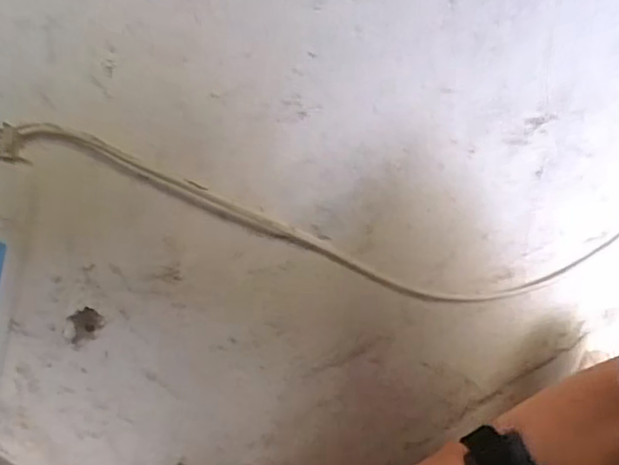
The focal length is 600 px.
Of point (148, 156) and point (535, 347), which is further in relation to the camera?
point (535, 347)

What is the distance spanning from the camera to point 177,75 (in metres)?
0.358

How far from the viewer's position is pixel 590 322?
73.4cm

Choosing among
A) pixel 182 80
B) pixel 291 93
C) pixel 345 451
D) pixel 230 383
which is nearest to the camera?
pixel 182 80

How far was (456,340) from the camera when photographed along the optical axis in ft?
2.005

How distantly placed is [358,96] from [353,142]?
3.4 cm

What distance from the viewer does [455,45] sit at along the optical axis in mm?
477

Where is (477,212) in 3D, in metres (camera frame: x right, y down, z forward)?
(0.152, -0.018, 0.558)

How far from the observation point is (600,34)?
57.3 centimetres

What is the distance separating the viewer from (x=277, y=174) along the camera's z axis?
42.1cm

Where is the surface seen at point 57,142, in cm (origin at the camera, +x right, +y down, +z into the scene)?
(-14.1, -5.0, 32.7)

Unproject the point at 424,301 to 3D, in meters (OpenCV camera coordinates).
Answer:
(0.106, 0.064, 0.562)

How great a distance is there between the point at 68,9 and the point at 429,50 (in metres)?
0.270

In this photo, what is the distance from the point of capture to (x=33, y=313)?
0.349 m

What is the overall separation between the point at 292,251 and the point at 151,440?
17.2 cm

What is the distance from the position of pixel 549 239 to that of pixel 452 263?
13.1 cm

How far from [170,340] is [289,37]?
21.8 centimetres

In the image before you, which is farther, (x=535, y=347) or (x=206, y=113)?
(x=535, y=347)

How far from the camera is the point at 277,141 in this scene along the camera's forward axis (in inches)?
16.27

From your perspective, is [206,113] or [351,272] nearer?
[206,113]

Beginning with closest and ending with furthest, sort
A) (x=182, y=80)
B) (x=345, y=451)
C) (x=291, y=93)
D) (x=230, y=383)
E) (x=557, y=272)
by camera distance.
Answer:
(x=182, y=80) < (x=291, y=93) < (x=230, y=383) < (x=345, y=451) < (x=557, y=272)

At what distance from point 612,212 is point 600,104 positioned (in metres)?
0.134

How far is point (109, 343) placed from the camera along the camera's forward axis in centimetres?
38.5
